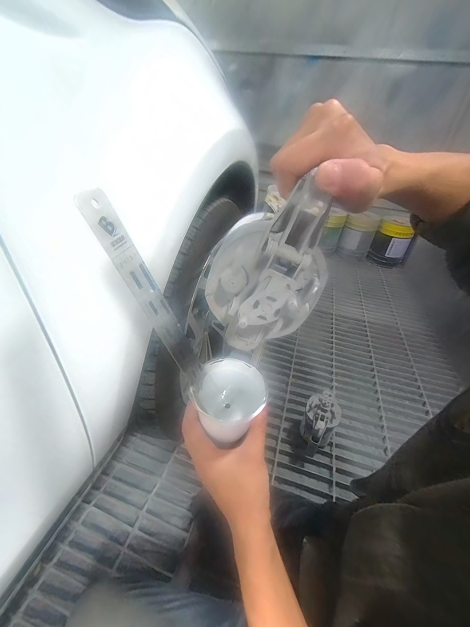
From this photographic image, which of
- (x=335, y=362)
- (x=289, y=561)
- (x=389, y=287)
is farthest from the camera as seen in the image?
(x=389, y=287)

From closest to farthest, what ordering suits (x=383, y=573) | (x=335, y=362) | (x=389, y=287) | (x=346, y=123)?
(x=346, y=123), (x=383, y=573), (x=335, y=362), (x=389, y=287)

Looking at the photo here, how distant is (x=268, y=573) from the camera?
0.229 m

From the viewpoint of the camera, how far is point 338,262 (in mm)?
1981

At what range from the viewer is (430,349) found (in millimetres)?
1311

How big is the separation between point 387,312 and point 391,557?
1.579 meters

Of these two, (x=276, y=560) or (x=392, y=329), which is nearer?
(x=276, y=560)

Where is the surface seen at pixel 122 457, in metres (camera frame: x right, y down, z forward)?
(-0.358, 0.458, 0.823)

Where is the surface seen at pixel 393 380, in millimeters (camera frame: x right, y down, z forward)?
(704, 297, 1153)

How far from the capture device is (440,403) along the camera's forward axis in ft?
3.494

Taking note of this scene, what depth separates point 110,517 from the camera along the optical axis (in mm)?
709

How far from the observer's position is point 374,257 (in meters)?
2.076

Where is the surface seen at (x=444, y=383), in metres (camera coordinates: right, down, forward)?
(0.922, 0.308, 1.142)

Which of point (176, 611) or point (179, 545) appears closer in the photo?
point (176, 611)

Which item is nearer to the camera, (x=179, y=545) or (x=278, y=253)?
(x=278, y=253)

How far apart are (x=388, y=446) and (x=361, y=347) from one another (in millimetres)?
509

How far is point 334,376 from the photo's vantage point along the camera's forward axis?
115.3 centimetres

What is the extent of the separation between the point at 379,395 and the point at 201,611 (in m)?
0.959

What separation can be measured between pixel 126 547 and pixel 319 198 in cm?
90.8

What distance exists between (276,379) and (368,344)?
0.552m

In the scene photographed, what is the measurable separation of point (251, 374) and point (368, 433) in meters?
0.879

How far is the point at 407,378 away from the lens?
1168 millimetres

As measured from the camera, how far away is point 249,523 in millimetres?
247
